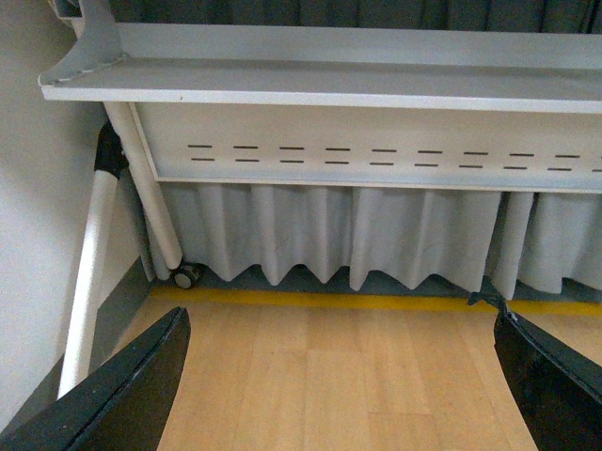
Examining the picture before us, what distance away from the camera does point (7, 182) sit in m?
0.536

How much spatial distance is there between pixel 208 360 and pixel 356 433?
33.1cm

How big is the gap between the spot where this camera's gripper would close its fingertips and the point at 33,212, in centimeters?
65.6

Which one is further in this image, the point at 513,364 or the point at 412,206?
the point at 412,206

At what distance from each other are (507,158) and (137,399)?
0.816m

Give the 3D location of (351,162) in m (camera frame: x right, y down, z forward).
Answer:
(0.100, -0.137, 0.746)

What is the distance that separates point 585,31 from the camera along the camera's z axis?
2.278ft

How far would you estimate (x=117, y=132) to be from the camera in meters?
0.664

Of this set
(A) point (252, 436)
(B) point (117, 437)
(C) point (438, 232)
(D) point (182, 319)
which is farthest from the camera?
(C) point (438, 232)

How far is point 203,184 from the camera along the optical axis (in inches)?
32.39

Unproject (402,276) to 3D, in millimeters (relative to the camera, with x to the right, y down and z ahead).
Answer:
(259, 117, 961)

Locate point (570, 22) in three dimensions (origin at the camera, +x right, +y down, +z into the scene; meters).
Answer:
(0.493, -0.382, 0.681)

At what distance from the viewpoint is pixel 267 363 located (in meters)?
0.786

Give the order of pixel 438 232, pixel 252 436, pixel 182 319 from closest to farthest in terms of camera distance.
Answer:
1. pixel 182 319
2. pixel 252 436
3. pixel 438 232

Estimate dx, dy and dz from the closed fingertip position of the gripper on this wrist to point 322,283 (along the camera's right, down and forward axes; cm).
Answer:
(4.6, 11.4, 87.2)

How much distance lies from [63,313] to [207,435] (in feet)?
1.114

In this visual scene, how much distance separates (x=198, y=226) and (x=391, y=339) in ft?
1.727

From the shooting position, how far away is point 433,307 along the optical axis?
905 millimetres

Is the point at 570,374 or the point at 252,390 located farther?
the point at 252,390

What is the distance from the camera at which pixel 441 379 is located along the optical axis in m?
0.760

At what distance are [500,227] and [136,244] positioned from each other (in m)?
0.861

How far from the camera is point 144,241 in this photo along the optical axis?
91.7 cm

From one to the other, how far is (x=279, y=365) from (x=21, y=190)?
1.828 feet

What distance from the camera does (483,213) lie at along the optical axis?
0.814 meters

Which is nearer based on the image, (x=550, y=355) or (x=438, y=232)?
(x=550, y=355)

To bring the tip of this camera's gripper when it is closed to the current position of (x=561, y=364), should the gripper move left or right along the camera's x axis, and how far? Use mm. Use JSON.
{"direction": "right", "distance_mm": 44}

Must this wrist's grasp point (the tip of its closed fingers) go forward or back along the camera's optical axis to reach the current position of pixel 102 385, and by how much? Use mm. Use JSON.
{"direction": "back", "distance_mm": 32}
